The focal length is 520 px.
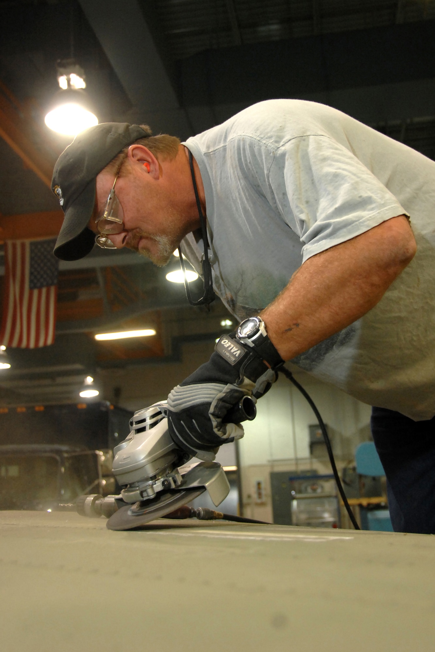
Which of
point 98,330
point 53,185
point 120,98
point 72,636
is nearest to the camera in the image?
point 72,636

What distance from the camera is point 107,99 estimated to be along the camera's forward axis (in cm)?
461

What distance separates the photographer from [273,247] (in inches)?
48.2

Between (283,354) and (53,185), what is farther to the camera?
(53,185)

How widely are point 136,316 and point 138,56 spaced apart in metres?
5.59

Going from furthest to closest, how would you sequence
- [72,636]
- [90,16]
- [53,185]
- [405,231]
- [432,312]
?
1. [90,16]
2. [53,185]
3. [432,312]
4. [405,231]
5. [72,636]

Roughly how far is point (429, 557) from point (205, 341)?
460 inches

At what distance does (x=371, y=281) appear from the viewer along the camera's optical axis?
0.88 meters

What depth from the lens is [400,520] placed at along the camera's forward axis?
4.84 feet

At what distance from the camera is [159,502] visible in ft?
3.68

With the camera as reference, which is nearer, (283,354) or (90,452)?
(283,354)

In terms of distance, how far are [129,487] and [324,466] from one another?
1158cm

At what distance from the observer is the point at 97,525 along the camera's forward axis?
1146 mm

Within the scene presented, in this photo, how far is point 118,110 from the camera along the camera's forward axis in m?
4.88

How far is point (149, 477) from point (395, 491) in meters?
0.76

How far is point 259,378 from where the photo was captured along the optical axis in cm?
120

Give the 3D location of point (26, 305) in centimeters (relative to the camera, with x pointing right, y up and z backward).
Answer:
(-221, 24, -602)

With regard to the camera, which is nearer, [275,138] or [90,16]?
[275,138]

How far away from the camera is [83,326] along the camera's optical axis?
873 cm

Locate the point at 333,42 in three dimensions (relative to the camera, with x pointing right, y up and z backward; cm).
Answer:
(93, 228, -419)

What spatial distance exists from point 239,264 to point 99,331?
8.07m

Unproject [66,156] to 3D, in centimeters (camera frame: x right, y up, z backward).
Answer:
(-41, 45, -140)

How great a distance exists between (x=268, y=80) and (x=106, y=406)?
4520 mm
